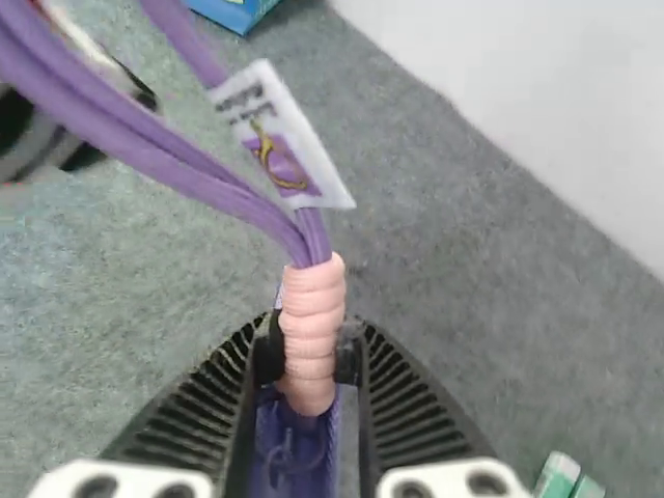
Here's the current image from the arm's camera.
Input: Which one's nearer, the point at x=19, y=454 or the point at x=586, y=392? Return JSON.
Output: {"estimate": "point at x=19, y=454"}
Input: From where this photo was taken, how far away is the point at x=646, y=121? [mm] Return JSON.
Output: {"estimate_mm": 332}
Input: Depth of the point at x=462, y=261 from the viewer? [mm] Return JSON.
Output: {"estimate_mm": 361}
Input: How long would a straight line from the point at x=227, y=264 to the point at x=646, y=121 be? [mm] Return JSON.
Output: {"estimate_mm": 312}
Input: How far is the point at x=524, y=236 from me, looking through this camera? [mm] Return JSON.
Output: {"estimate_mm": 373}
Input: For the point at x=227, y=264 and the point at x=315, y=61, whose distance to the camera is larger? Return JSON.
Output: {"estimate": "point at x=315, y=61"}
